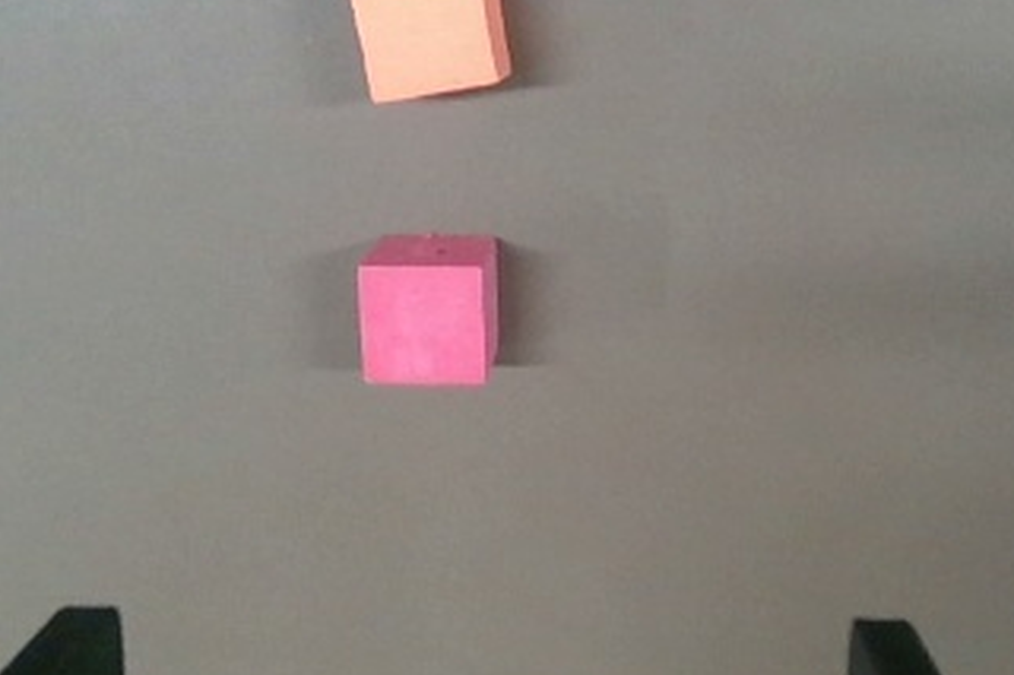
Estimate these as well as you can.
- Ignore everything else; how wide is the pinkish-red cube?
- 0.065 metres.
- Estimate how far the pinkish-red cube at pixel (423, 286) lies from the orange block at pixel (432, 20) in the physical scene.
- 0.125 metres.
